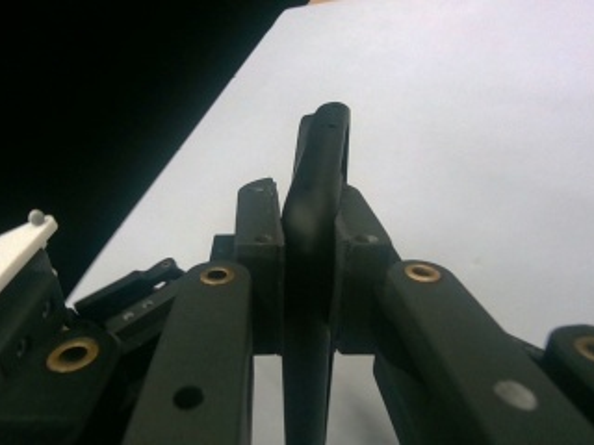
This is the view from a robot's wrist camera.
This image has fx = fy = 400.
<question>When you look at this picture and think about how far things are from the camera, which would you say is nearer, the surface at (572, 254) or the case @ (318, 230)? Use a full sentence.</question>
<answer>Looking at the surface at (572, 254) and the case @ (318, 230), what sits nearer the lens is the case @ (318, 230).</answer>
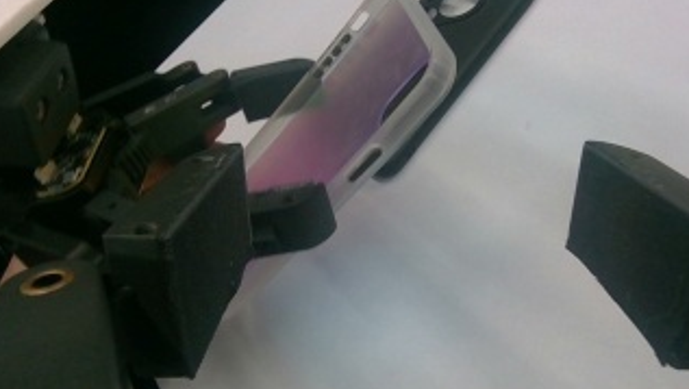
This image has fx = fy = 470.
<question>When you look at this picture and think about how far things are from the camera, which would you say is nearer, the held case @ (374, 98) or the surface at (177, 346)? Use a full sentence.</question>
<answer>Looking at the held case @ (374, 98) and the surface at (177, 346), what sits nearer the lens is the surface at (177, 346).</answer>
